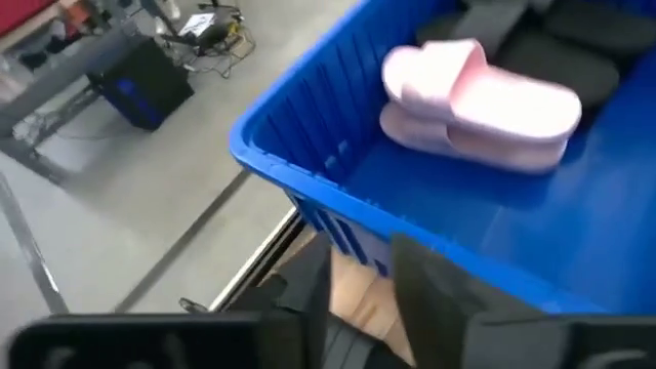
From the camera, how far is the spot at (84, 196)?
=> 227.7 cm
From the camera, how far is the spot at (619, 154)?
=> 37.1 cm
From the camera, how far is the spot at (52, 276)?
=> 197.7 cm
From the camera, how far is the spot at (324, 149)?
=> 44.0 cm
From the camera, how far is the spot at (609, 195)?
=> 35.2 cm
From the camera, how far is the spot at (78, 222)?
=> 215.4 cm
